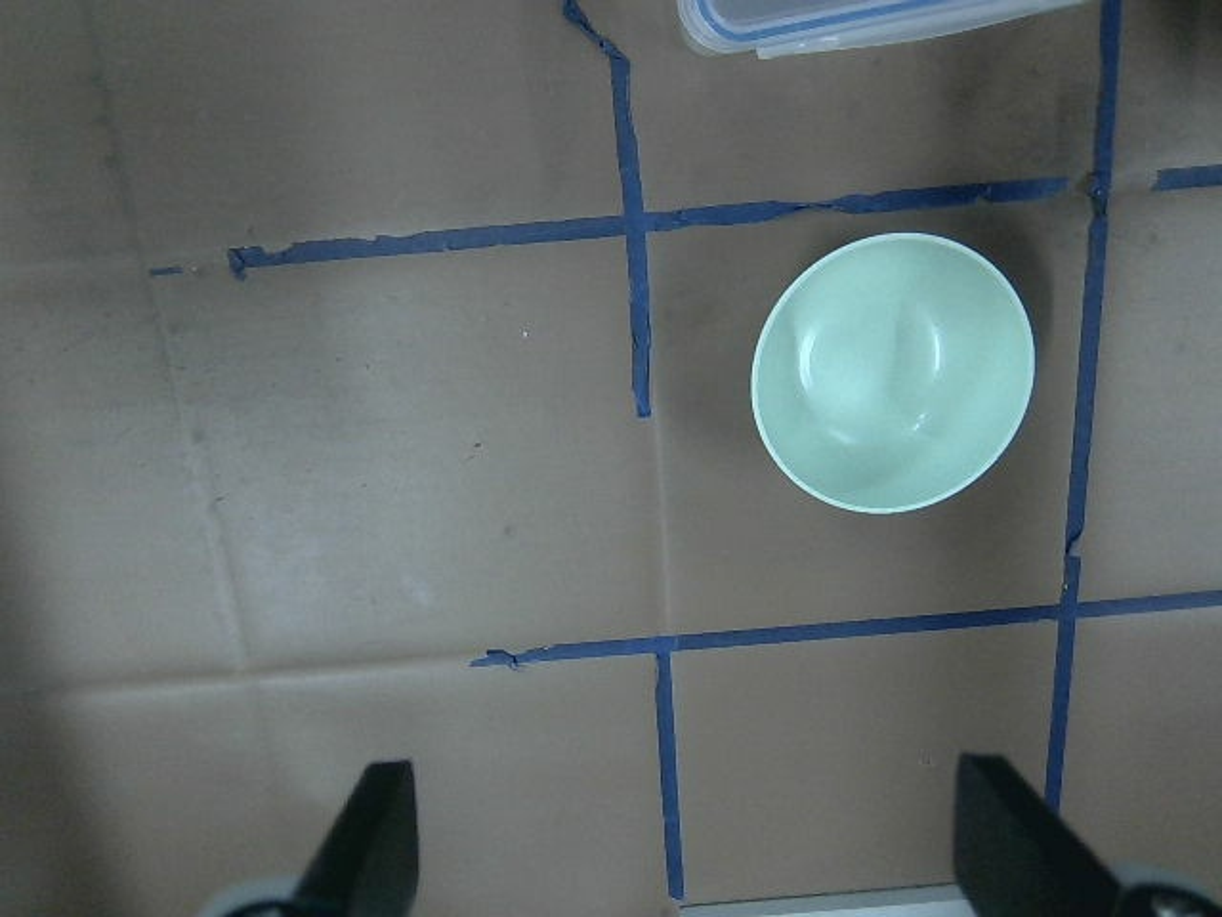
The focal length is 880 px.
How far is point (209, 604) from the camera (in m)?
0.503
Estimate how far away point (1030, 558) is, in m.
0.503
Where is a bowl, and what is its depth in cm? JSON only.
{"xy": [892, 371], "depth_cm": 46.4}
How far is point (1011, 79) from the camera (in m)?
0.430
